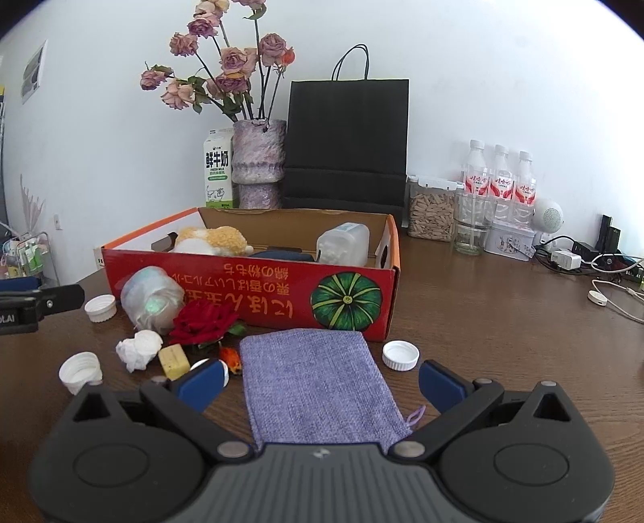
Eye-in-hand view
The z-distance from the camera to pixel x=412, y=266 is 44.0 cm.
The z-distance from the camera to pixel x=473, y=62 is 47.2 cm.
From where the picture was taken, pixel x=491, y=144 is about 54.6 cm away.
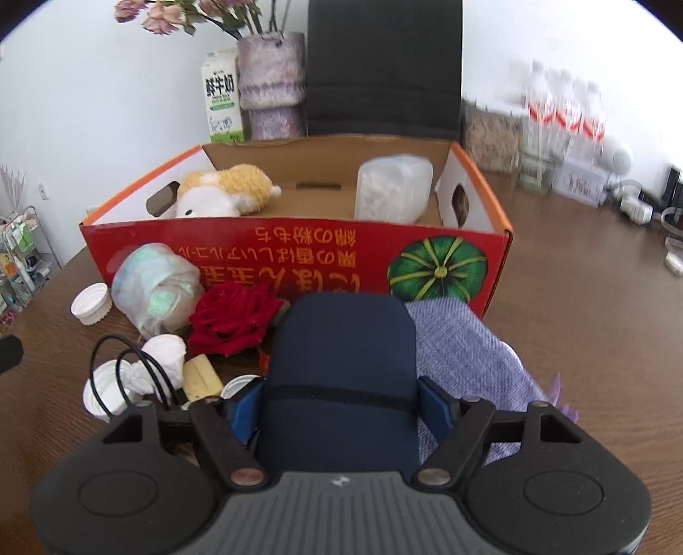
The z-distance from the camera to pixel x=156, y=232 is 18.6 cm.
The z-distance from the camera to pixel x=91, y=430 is 14.2 cm.
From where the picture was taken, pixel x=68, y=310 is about 22.8 cm away.
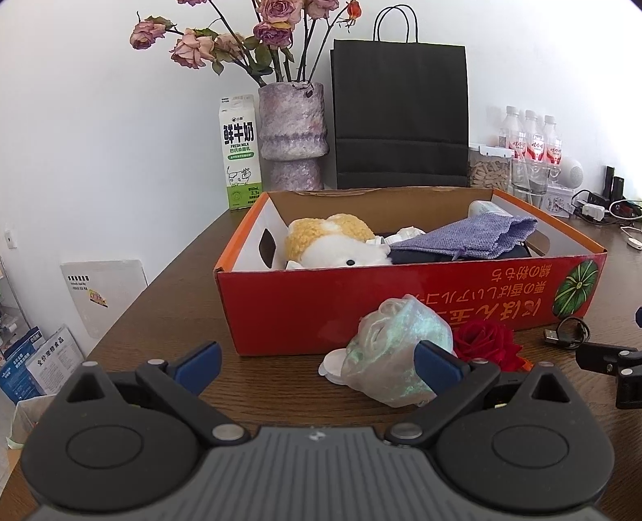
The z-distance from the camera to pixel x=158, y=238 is 74.9 cm.
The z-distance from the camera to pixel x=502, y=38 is 47.6 cm.
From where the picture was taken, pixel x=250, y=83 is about 57.9 cm away.
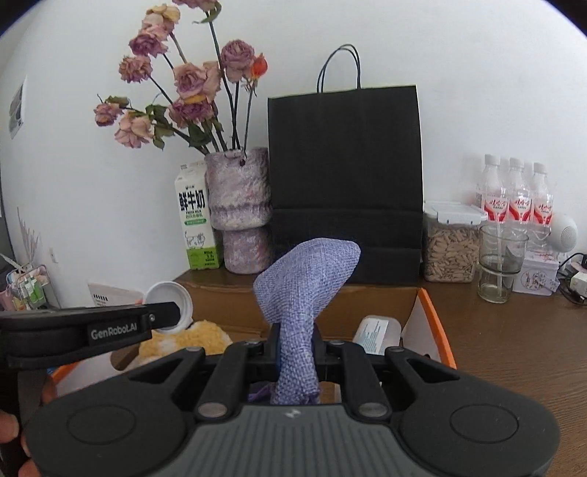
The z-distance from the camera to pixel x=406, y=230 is 40.6 cm.
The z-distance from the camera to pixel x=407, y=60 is 38.0 cm.
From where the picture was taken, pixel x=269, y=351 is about 9.9 cm away.
